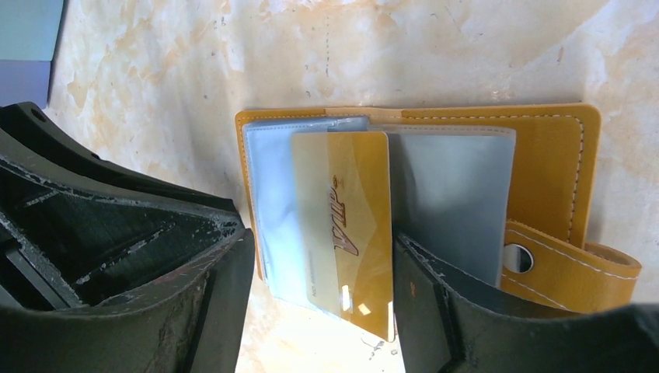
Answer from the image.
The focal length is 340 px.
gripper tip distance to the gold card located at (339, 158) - 4 centimetres
